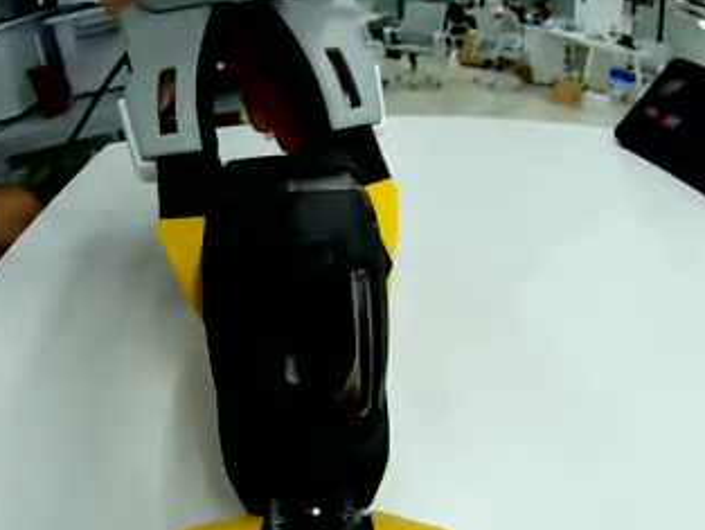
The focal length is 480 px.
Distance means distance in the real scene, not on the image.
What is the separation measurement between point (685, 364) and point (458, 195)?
202 millimetres

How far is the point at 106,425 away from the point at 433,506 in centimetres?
12.3

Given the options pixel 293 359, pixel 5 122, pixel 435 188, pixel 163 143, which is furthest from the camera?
pixel 5 122

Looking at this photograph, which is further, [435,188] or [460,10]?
[460,10]

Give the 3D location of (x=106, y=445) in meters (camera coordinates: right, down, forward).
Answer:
(-0.089, 0.066, 0.149)

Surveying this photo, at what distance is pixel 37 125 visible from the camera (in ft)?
3.221

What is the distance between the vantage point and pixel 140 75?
0.157m

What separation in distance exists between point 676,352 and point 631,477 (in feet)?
0.281

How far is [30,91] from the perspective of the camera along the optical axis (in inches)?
40.24

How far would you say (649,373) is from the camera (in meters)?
0.182

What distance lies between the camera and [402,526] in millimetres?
96

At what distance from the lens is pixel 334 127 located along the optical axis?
176 millimetres

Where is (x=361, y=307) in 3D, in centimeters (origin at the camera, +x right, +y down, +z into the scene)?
(0.2, 1.0, 10.8)

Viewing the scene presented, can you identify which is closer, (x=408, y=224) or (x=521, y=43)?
(x=408, y=224)

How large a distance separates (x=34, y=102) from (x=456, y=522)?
4.584 ft

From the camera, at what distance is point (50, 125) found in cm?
96.4

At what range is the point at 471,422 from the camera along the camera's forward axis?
166mm

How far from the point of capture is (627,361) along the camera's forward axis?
19.0 cm

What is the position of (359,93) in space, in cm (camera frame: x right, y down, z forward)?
(0.3, -6.7, 17.8)

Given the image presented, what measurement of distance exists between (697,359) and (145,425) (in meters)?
0.250

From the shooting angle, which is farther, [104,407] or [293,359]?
[104,407]

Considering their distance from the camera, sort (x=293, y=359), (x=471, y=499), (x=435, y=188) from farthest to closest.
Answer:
(x=435, y=188)
(x=471, y=499)
(x=293, y=359)

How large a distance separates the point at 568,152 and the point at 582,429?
36.3cm
